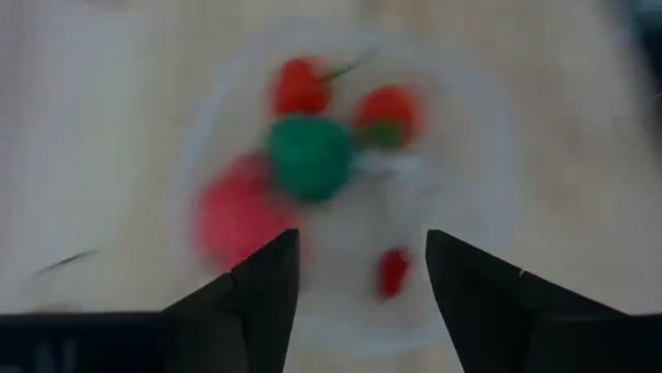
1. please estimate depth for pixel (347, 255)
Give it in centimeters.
Looks like 20.8cm.
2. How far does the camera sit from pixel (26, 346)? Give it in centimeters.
The camera is 3.6cm from pixel (26, 346).
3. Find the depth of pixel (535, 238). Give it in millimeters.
That's 221mm.
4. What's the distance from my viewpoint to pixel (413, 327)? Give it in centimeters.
19.9cm.
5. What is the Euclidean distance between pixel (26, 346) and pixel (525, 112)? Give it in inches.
approx 11.3in
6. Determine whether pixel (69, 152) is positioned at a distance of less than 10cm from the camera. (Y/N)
N
